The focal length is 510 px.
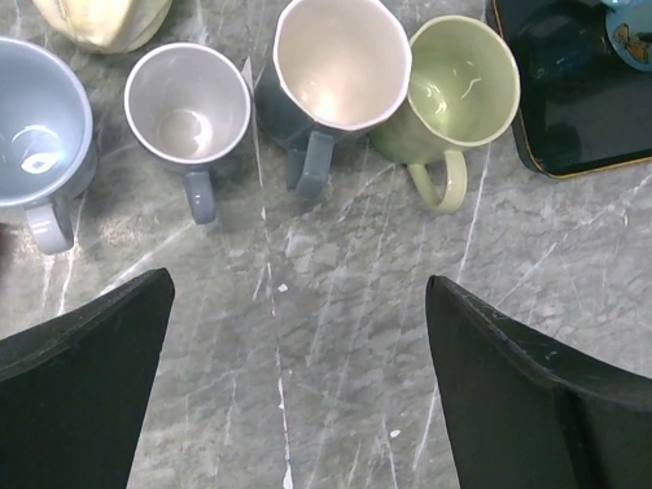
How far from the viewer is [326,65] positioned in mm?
326

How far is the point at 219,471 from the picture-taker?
14.09 inches

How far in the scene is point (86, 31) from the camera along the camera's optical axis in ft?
0.973

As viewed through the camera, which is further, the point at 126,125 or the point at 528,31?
the point at 528,31

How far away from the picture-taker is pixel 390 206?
405mm

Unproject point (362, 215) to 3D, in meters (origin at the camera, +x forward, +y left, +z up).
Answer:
(0.397, -0.028, 0.023)

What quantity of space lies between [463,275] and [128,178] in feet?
0.885

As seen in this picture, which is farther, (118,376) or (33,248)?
(33,248)

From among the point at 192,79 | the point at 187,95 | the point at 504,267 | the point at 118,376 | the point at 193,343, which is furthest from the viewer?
the point at 504,267

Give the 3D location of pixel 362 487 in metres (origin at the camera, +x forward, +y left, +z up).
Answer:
(0.387, -0.027, -0.182)

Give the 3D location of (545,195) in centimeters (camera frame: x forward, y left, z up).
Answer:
(44.8, -19.3, 4.4)

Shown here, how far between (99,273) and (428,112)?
280mm

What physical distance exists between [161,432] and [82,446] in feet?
0.902

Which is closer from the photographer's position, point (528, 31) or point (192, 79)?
point (192, 79)

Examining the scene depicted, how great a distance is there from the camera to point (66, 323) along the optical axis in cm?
10.2

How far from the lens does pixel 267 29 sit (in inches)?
15.06

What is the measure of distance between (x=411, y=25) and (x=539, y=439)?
40.6cm

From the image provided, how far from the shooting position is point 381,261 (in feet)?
1.313

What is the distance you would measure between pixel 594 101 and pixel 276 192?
1.028ft

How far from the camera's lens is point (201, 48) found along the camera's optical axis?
27.9 cm

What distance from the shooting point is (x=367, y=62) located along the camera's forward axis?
31.4 cm

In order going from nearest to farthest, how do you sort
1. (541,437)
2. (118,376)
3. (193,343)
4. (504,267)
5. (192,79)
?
(541,437), (118,376), (192,79), (193,343), (504,267)

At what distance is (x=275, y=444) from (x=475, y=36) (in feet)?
1.046
